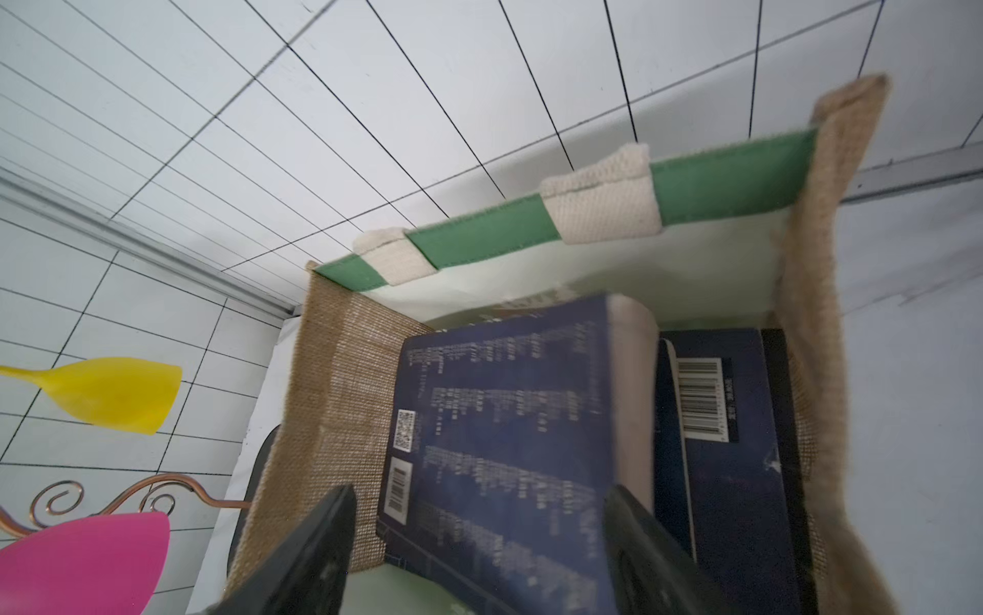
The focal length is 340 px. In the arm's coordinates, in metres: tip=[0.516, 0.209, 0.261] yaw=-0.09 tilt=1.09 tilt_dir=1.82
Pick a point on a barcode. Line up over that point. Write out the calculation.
Barcode: at (718, 425)
Where the gripper would land: (565, 511)
Error right in the picture ≈ 0.065 m
Error up in the picture ≈ 0.035 m
Picture right, in the arm's axes = (cos(yaw), sin(yaw)) = (cos(-0.09), sin(-0.09)) = (0.996, -0.090)
Picture up, in the arm's axes = (-sin(yaw), cos(yaw)) = (0.090, 0.996)
Move = error right × picture right + error up × picture up = 0.065 × (0.996, -0.090) + 0.035 × (0.090, 0.996) = (0.068, 0.029) m
New position = tip + move = (0.516, 0.209) + (0.068, 0.029) = (0.584, 0.238) m
Length of the move = √(0.068² + 0.029²) = 0.074 m
Lined up before moving (within 0.02 m)? 0.074 ≥ 0.02, so no
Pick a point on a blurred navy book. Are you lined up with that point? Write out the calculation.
Blurred navy book: at (505, 405)
Where the gripper would land: (565, 511)
Error right in the picture ≈ -0.028 m
Error up in the picture ≈ 0.046 m
Picture right, in the arm's axes = (cos(yaw), sin(yaw)) = (cos(-0.09), sin(-0.09)) = (0.996, -0.090)
Picture up, in the arm's axes = (-sin(yaw), cos(yaw)) = (0.090, 0.996)
Move = error right × picture right + error up × picture up = -0.028 × (0.996, -0.090) + 0.046 × (0.090, 0.996) = (-0.024, 0.048) m
New position = tip + move = (0.516, 0.209) + (-0.024, 0.048) = (0.492, 0.257) m
Length of the move = √((-0.024)² + 0.048²) = 0.054 m
Lined up (within 0.02 m)? 0.054 ≥ 0.02, so no
